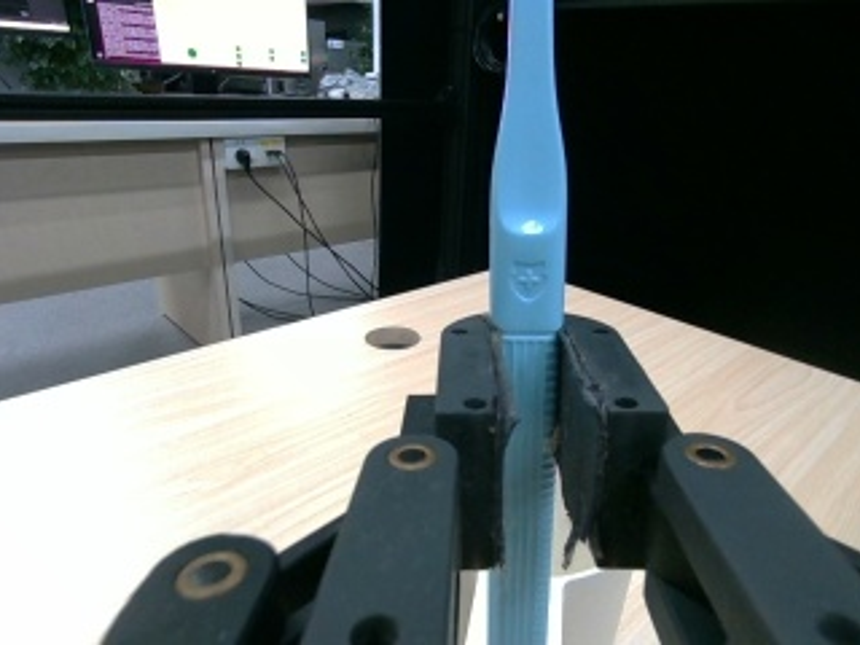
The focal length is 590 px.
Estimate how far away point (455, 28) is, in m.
1.276
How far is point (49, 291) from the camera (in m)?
1.253
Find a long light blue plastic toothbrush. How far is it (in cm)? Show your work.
Pixel: (528, 181)
Edge pixels: (495, 322), (560, 322)
Size in pixels = 560 − 495 = 65 px
Real size ≈ 1.1 cm
Distance from the camera = focal length × real size ÷ size in pixels = 590 × 1.1 ÷ 65 = 10.0 cm
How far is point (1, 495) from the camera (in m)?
0.303
